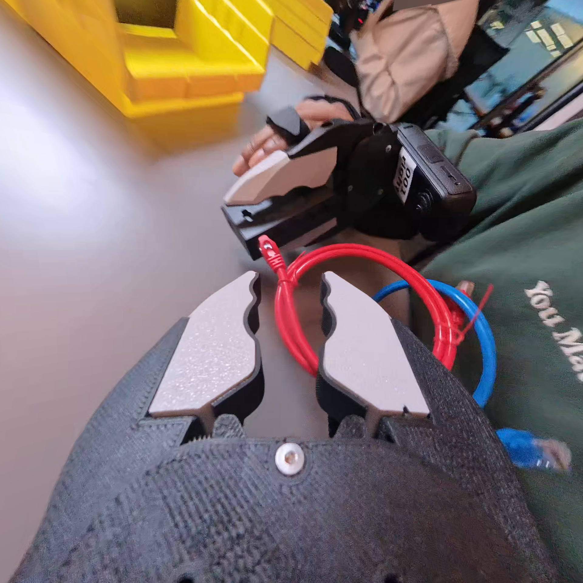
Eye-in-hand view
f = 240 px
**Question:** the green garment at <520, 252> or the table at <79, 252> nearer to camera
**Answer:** table

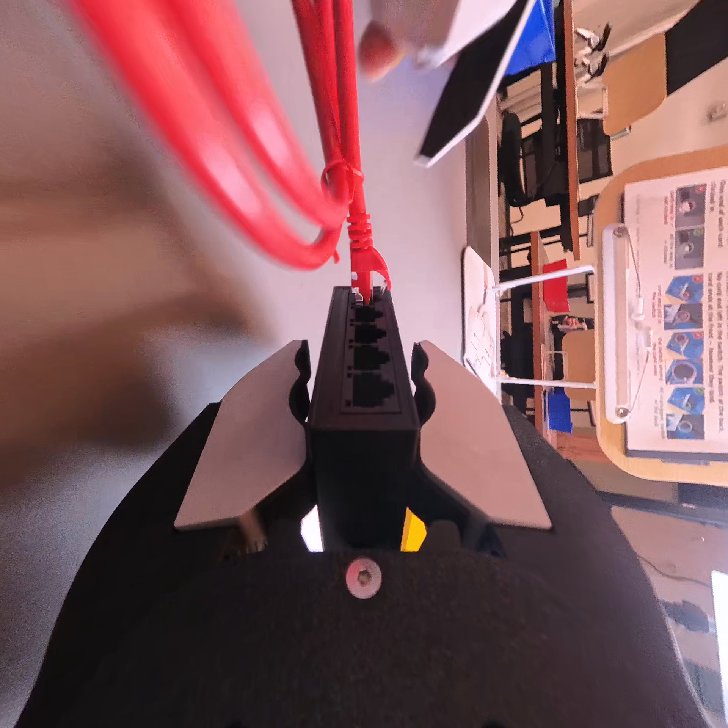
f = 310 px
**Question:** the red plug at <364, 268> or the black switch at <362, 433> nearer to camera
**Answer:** black switch

